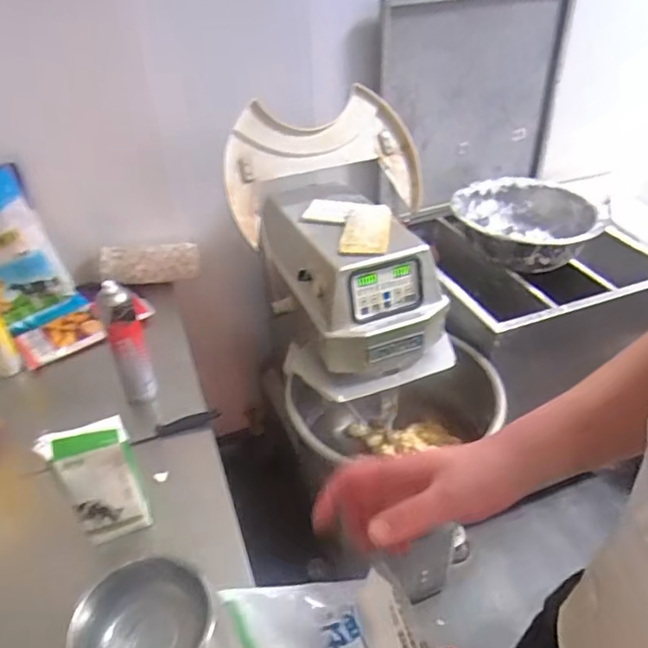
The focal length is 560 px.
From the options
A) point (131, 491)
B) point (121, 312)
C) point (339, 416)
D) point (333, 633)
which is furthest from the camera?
point (339, 416)

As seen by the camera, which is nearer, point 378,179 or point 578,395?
point 578,395

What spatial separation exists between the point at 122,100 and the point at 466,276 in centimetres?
95.2

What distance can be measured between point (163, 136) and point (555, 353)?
3.735 feet

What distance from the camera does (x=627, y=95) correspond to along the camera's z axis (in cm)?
190.0

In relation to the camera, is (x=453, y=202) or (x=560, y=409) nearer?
(x=560, y=409)

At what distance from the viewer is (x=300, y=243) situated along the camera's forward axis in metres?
1.201

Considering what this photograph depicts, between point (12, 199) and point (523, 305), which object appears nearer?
point (12, 199)

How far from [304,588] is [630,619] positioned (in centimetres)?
19.6

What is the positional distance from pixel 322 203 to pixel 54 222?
32.71 inches

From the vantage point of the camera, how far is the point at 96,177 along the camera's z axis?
4.932 ft

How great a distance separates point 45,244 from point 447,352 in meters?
0.945

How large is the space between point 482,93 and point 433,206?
0.372 metres

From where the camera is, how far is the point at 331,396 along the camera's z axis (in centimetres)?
122.7

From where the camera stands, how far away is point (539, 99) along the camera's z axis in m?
1.846

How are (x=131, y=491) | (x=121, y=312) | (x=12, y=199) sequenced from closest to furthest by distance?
(x=131, y=491) → (x=121, y=312) → (x=12, y=199)

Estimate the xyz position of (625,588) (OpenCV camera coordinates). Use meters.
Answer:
(0.178, 0.156, 0.331)

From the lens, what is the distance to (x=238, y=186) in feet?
4.187

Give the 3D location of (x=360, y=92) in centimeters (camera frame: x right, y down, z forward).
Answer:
(9.2, -57.6, 139.1)

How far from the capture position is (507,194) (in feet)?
5.893

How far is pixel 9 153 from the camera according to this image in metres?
1.351

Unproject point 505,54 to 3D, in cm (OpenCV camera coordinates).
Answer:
(54.6, -80.7, 167.1)

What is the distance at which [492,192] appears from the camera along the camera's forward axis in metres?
1.788
